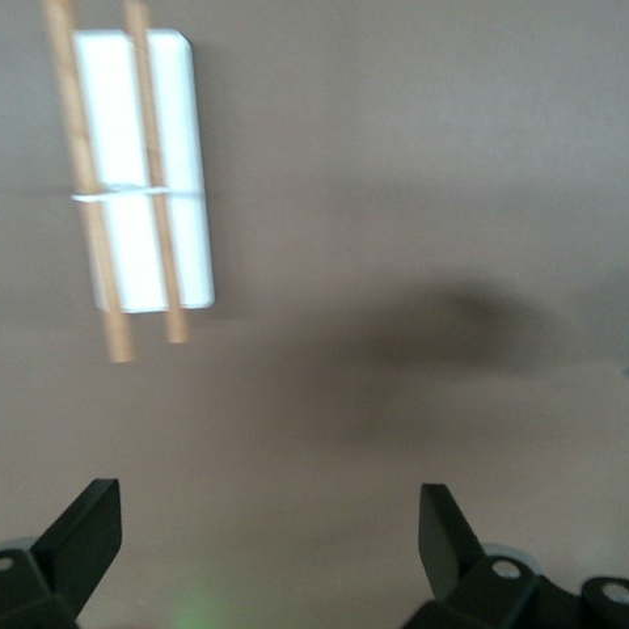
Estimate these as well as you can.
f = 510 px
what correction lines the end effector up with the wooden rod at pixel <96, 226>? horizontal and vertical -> You'd go 129 mm to the left and 110 mm up.
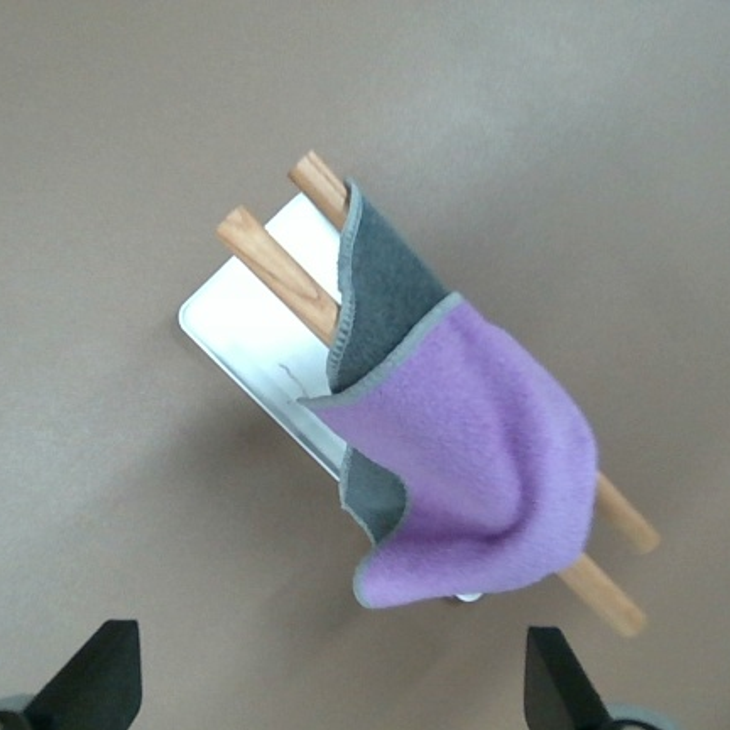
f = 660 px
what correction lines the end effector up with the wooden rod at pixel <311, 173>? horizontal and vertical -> You'd go 16 mm to the left and 150 mm up.
